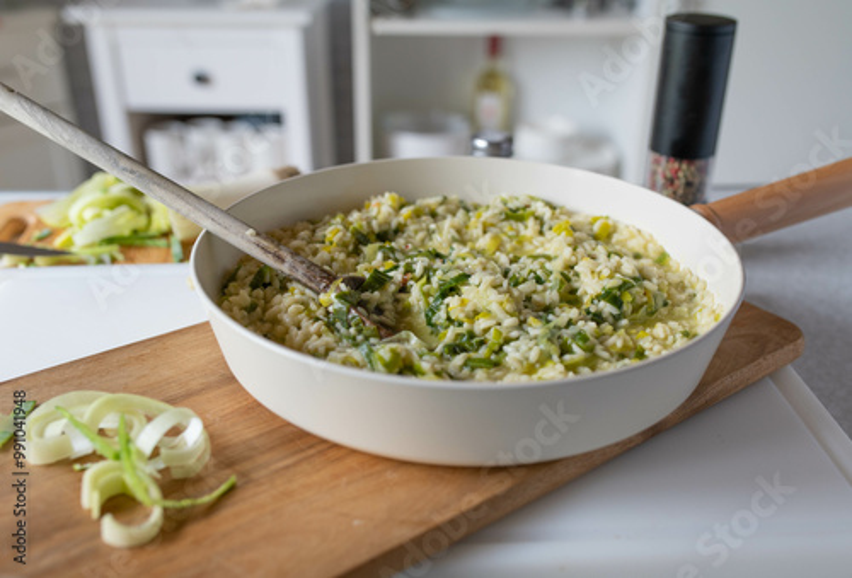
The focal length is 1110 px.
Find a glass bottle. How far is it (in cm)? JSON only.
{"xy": [493, 92], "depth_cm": 294.1}
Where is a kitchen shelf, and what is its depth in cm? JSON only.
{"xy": [503, 24], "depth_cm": 258.2}
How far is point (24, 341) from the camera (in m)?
1.485
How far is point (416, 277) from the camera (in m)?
1.447
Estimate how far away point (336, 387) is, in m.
1.177
